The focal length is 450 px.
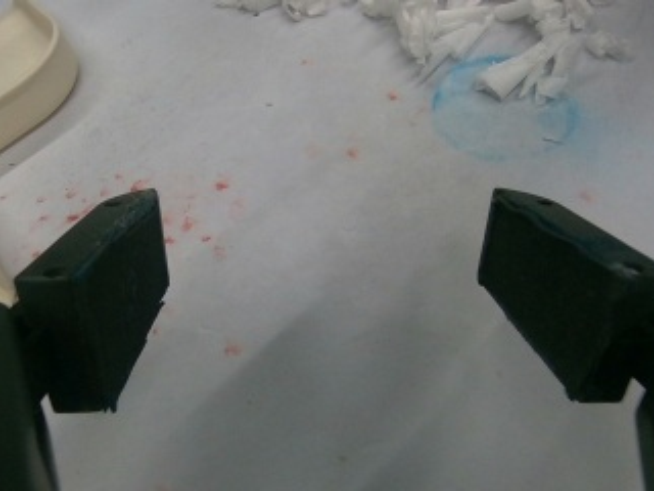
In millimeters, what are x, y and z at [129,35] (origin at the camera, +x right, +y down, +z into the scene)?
(-94, -100, 205)

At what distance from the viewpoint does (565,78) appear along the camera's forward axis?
0.15 metres

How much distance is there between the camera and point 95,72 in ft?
0.64

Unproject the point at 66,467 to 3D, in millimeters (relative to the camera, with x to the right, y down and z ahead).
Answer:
(-68, 58, 111)

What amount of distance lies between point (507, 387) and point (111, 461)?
0.10m

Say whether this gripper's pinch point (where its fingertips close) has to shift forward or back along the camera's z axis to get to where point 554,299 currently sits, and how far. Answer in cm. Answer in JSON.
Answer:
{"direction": "back", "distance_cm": 2.4}

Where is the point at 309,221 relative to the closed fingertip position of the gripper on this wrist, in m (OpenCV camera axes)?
(-0.004, -0.003, 0.032)

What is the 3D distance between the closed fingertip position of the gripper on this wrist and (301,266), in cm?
2.7

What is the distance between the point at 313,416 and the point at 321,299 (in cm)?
3.1

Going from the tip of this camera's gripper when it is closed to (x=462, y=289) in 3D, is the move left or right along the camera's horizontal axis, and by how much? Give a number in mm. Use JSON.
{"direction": "right", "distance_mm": 38}

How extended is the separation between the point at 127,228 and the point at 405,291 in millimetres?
74

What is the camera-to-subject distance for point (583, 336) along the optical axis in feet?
0.26

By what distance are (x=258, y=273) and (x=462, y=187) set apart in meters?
0.07

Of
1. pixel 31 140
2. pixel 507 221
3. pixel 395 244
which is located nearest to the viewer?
pixel 507 221

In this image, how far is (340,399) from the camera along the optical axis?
11.2 centimetres

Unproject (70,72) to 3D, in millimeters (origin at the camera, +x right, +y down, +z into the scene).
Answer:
(-111, -75, 185)

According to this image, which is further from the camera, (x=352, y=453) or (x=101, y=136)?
(x=101, y=136)

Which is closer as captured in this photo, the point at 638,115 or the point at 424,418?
the point at 424,418

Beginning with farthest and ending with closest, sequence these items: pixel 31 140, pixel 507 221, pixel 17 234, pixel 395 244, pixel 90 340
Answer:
pixel 31 140
pixel 17 234
pixel 395 244
pixel 507 221
pixel 90 340

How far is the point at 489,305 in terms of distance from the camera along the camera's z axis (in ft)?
0.39

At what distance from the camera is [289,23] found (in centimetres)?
19.2

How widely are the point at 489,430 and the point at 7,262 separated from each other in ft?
0.52

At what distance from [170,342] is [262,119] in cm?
8.7

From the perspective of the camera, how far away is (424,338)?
11.7cm

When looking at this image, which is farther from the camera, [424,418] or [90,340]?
[424,418]

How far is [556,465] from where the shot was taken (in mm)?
100

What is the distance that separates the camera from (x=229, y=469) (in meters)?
0.11
